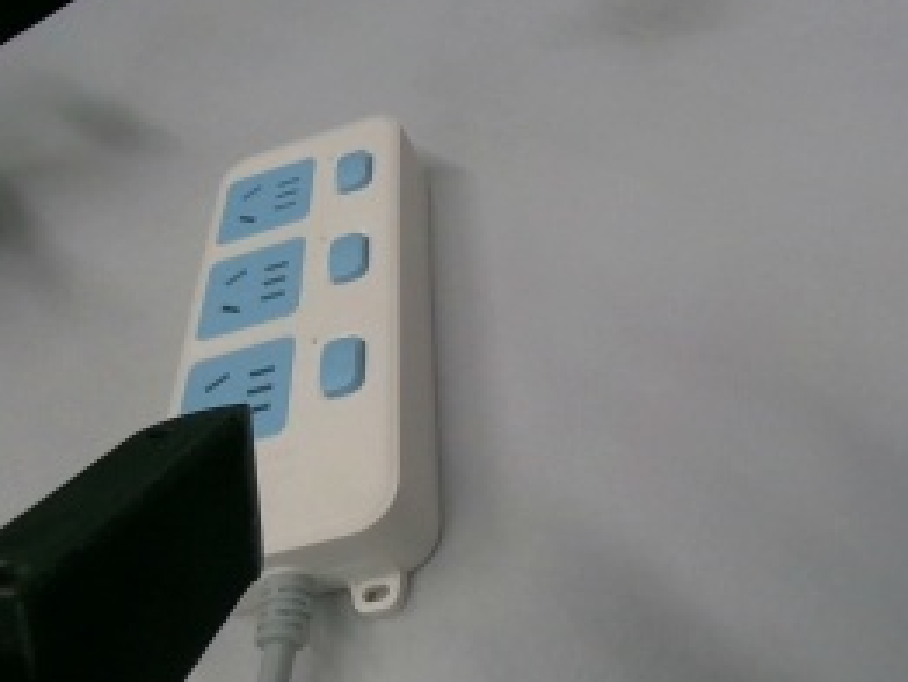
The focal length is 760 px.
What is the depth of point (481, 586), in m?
0.189
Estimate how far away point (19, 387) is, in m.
0.287
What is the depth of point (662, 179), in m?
0.255
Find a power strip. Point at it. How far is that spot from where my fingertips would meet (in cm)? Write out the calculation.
Where the fingertips would meet: at (601, 416), depth ~ 11.2 cm
Power strip: at (311, 318), depth ~ 21.9 cm
Ahead = object depth - fingertip depth = 21.9 - 11.2 = 10.7 cm
Right of the fingertips ~ -7.5 cm
Down from the fingertips ~ -2.2 cm
Distance = sqrt(ahead**2 + right**2 + down**2) = sqrt(10.7**2 + (-7.5)**2 + (-2.2)**2) = 13.3 cm
